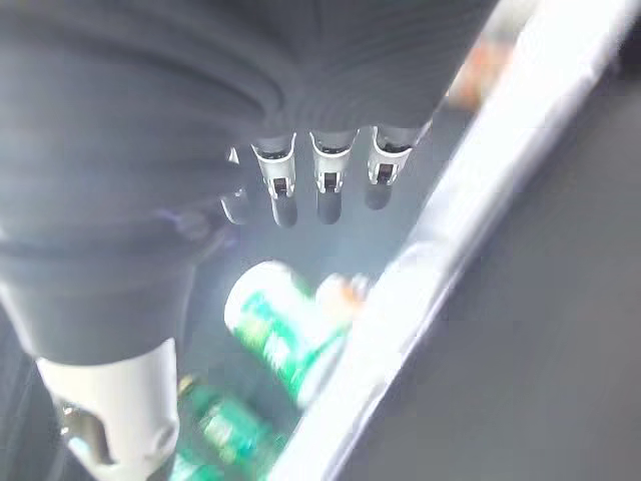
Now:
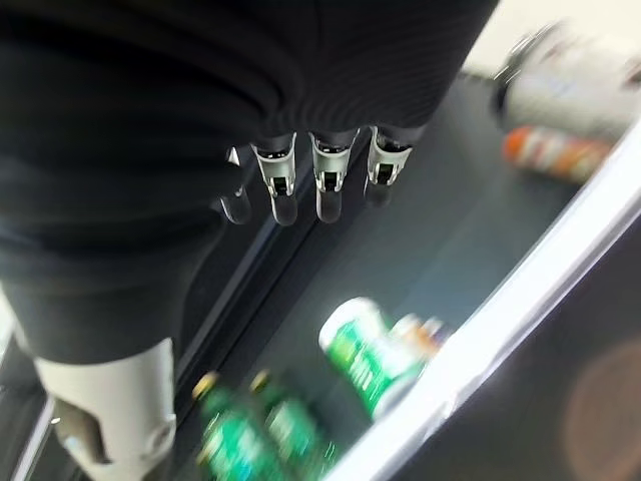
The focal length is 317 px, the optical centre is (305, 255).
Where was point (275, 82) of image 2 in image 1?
on the gripper
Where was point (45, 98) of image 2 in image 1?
on the gripper
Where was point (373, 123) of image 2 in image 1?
on the gripper
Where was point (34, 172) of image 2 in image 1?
on the gripper
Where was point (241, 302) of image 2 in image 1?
hidden
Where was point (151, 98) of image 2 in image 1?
on the gripper
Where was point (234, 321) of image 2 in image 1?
hidden
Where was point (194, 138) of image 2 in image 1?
on the gripper
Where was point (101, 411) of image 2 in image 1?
on the gripper
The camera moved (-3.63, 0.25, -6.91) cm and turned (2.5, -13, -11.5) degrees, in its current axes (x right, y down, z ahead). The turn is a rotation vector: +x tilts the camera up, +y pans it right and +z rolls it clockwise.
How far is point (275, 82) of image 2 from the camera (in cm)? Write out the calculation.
In image 1: it moves with the camera, so can't triangulate
Estimated depth ≈ 5.8 cm
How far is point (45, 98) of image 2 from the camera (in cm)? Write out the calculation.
In image 1: it moves with the camera, so can't triangulate
Estimated depth ≈ 4.3 cm
